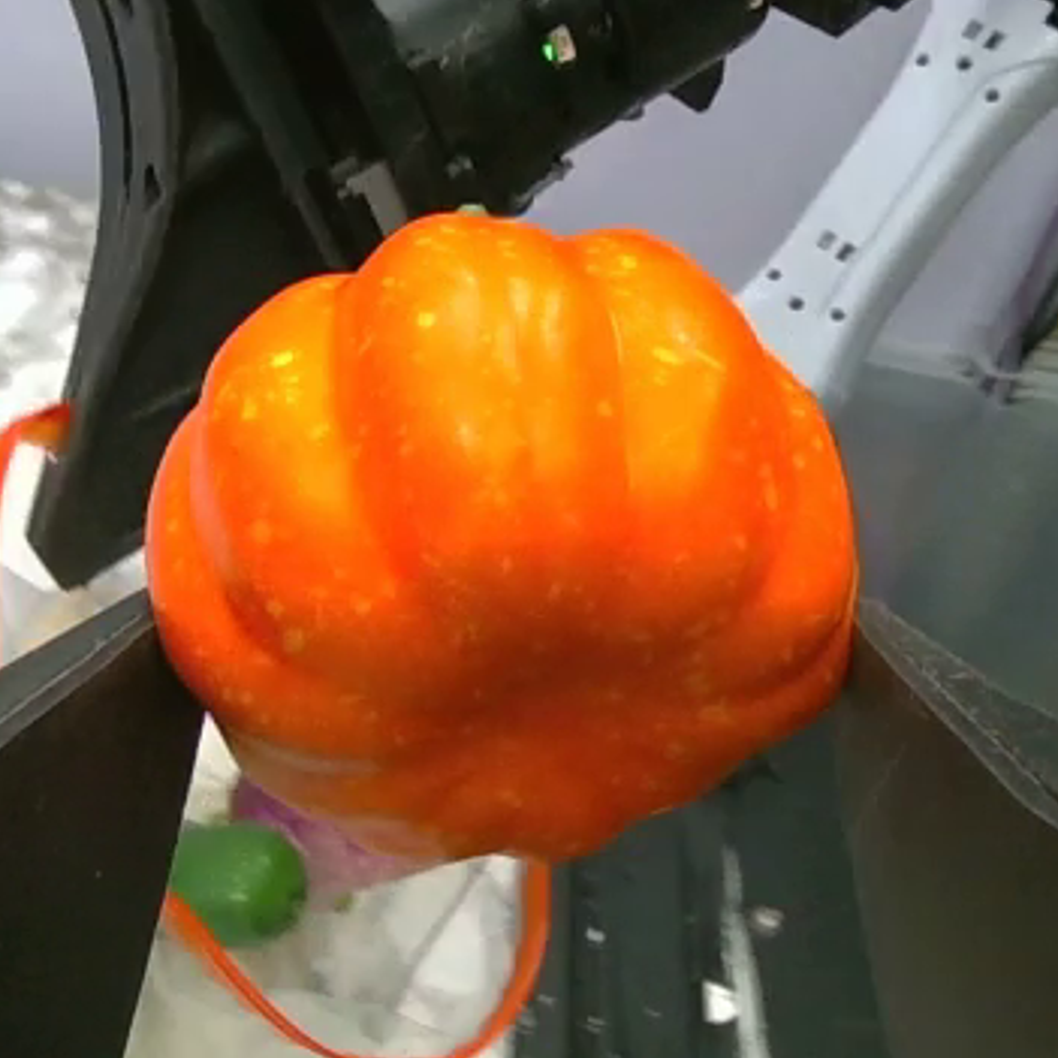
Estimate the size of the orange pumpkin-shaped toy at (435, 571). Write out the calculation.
True size ≈ 7.2 cm
Edge pixels: (196, 695), (796, 386)
Size in the image = √((796 − 196)² + (695 − 386)²) = 675 px
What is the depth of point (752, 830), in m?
0.525
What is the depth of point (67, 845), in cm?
10.7
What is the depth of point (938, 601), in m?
0.667
